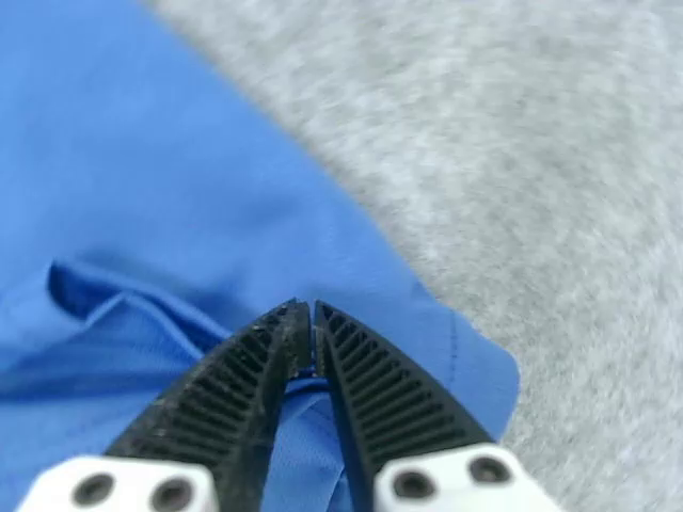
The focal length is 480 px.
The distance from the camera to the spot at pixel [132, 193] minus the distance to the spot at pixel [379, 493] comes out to 5.6 cm.
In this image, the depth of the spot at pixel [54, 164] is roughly 12.3 cm.
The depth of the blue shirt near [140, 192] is 12.8 cm.
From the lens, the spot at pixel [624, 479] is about 22.1 cm away.
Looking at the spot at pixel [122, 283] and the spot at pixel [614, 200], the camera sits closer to the spot at pixel [122, 283].
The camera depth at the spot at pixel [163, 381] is 13.7 cm.
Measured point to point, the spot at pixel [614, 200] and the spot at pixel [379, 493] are 15.5 cm apart.
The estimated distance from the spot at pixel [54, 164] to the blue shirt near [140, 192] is 2.1 cm.
